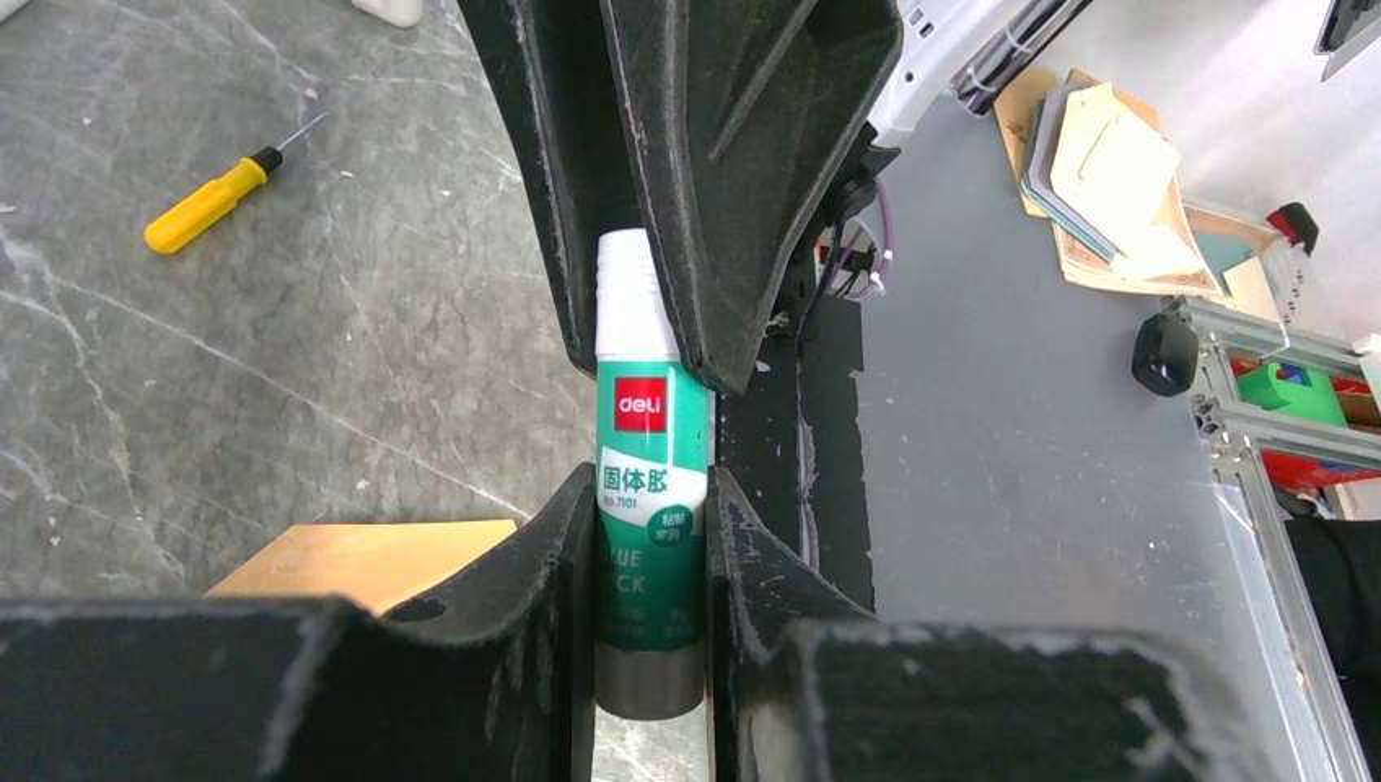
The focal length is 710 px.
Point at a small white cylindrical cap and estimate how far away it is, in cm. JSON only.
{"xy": [635, 338], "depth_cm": 11.4}
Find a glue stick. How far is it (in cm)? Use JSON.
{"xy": [653, 399], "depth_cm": 11.4}
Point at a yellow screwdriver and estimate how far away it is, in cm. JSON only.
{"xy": [209, 204], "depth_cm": 43.8}
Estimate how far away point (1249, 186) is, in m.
1.224
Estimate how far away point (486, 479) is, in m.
0.442
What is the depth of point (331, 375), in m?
0.437
